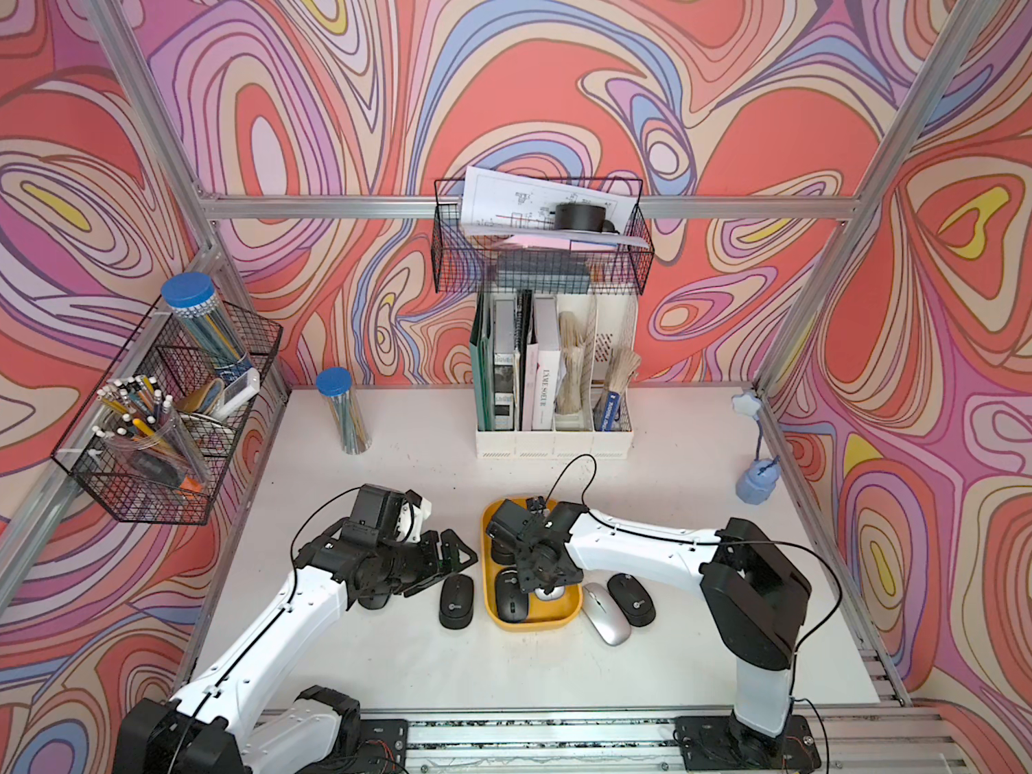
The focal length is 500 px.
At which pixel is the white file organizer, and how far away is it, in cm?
(554, 374), 96.4 cm
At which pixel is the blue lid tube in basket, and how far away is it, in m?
(192, 298), 0.704 m
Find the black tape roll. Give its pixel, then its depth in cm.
(569, 217), 84.2 cm
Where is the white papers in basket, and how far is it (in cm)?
(491, 200), 86.8 cm
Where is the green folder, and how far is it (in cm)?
(482, 350), 88.5 cm
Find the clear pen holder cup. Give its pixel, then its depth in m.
(134, 413), 0.610 m
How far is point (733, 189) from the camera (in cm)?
91.8
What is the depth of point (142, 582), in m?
0.790
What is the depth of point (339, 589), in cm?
54.8
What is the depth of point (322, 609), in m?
0.528
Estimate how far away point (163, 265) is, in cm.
83.5
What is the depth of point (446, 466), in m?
1.089
